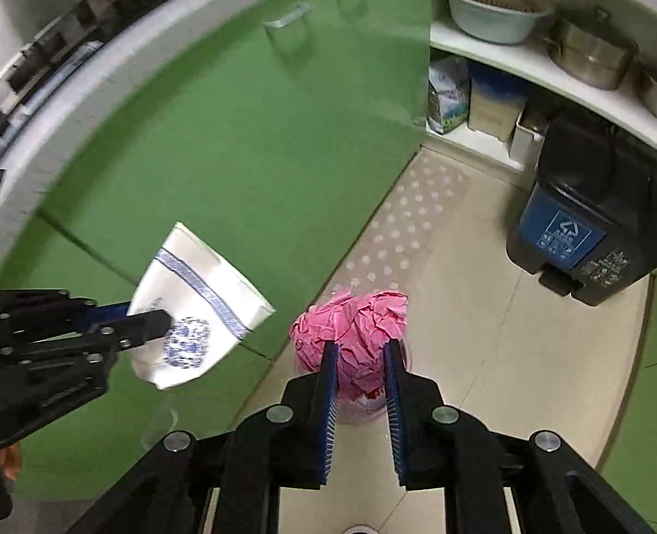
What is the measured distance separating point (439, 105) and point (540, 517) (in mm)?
1043

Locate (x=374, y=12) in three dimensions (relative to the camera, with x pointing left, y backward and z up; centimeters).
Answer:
(-6.8, -45.3, 43.7)

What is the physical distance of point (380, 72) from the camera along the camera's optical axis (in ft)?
1.937

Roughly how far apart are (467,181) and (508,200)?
0.488 ft

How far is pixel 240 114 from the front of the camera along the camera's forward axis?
0.365 metres

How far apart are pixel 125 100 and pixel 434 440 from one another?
1.037ft

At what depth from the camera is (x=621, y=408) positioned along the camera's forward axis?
23.79 inches

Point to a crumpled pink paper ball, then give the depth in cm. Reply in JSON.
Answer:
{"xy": [350, 333], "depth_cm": 14.1}

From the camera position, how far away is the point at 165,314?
0.189 metres

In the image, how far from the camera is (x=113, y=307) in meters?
0.176

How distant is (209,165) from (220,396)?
0.495 metres

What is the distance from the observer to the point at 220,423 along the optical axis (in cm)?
71.2

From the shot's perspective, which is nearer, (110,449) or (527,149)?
(110,449)

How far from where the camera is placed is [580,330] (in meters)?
0.737

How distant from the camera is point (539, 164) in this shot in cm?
56.4

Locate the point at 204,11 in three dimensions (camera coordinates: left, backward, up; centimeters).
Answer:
(12.3, -23.2, 23.8)

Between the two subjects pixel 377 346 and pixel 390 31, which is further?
pixel 390 31

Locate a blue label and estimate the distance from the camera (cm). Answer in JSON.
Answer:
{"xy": [596, 232], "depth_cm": 53.5}

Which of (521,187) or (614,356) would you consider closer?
(614,356)
